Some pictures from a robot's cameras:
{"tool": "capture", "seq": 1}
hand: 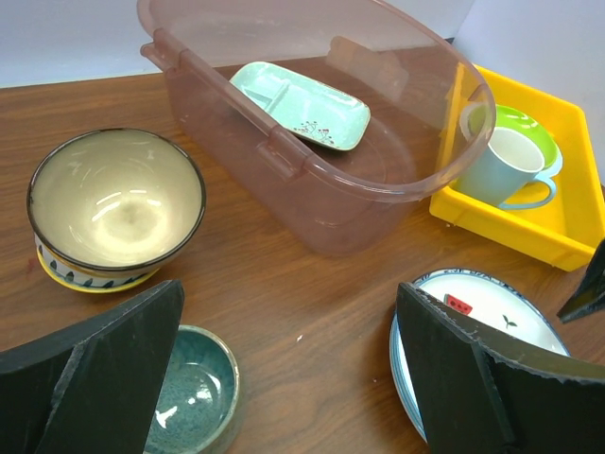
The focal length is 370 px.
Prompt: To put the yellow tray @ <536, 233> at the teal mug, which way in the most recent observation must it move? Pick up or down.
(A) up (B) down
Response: A

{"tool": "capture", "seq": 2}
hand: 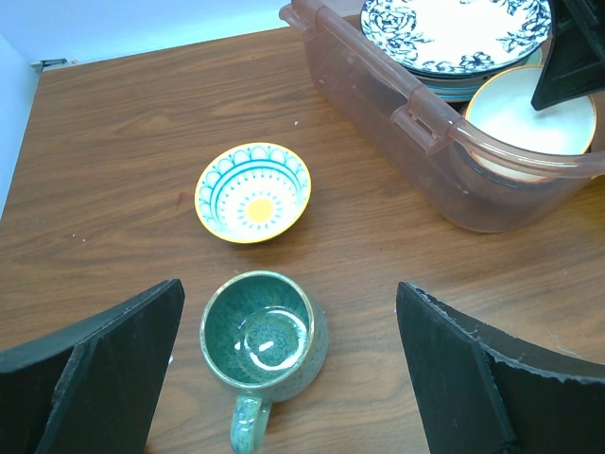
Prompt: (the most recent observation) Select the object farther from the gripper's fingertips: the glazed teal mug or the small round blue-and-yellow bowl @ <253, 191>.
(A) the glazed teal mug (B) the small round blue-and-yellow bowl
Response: B

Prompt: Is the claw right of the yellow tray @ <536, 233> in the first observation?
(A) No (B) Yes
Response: A

